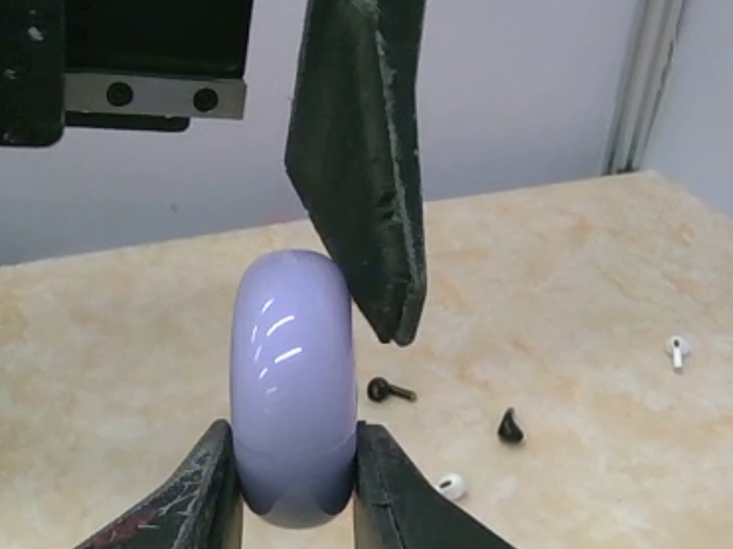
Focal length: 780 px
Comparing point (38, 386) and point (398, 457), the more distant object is point (38, 386).
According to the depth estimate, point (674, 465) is 19 inches from the camera.
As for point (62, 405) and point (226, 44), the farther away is point (62, 405).
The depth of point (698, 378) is 22 inches.
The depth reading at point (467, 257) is 27 inches.
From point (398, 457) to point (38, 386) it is 18 inches.
